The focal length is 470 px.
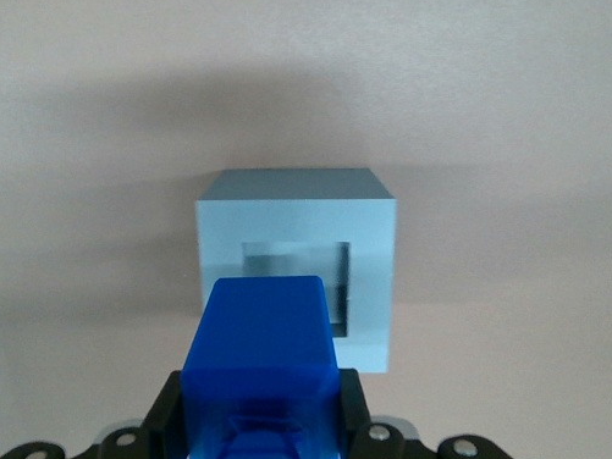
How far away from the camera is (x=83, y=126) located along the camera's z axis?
0.28 m

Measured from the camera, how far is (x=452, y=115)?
0.28m

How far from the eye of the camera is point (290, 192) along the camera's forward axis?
230 millimetres

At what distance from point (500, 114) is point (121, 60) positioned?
228 millimetres

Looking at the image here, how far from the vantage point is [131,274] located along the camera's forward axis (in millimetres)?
309

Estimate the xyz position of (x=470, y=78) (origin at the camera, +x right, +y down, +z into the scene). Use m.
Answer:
(0.098, -0.090, 0.279)

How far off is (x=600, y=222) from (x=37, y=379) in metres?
0.40

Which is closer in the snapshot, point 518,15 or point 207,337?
point 207,337

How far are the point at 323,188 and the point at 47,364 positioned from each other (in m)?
0.24

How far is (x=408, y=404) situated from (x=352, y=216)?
0.19 m

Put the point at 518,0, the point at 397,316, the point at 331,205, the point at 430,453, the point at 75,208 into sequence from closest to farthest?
the point at 430,453 < the point at 331,205 < the point at 518,0 < the point at 75,208 < the point at 397,316

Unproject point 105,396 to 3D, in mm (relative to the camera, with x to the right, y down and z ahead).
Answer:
(-143, 119, 335)

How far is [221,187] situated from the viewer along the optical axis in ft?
0.80

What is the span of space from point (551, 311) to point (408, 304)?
9.9 cm

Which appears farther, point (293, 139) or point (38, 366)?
point (38, 366)

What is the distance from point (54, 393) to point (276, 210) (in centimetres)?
23.9

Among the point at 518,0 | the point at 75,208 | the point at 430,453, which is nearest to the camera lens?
the point at 430,453

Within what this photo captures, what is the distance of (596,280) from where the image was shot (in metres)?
0.32

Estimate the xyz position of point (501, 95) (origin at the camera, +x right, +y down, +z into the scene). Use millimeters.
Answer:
(117, -81, 282)

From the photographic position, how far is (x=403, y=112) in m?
0.28

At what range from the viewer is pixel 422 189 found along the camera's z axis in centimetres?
29.7

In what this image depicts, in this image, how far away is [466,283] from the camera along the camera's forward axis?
0.32m

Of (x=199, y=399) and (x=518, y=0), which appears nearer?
(x=199, y=399)
